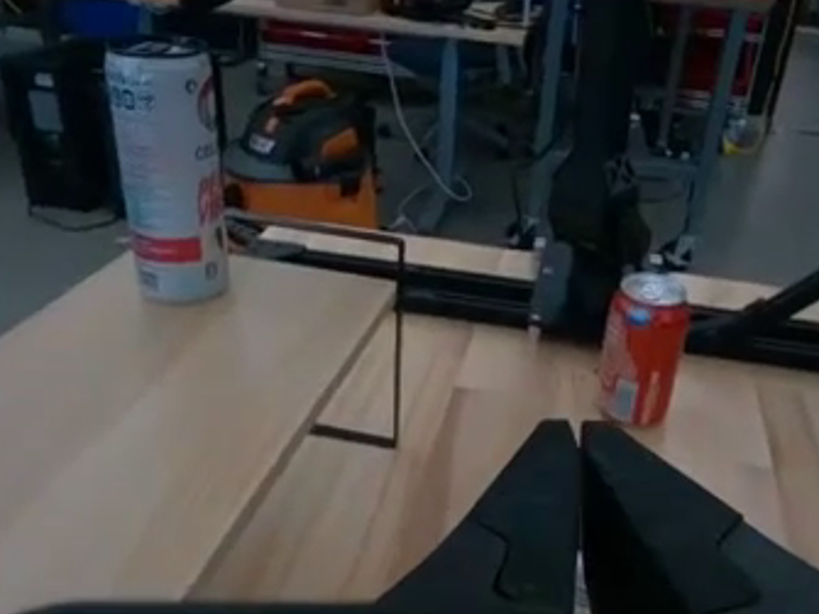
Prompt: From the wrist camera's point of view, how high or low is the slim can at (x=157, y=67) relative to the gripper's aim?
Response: up: 4.3 centimetres

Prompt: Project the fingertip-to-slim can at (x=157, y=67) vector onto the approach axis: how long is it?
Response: 35.2 centimetres

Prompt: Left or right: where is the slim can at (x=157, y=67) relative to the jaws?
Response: left

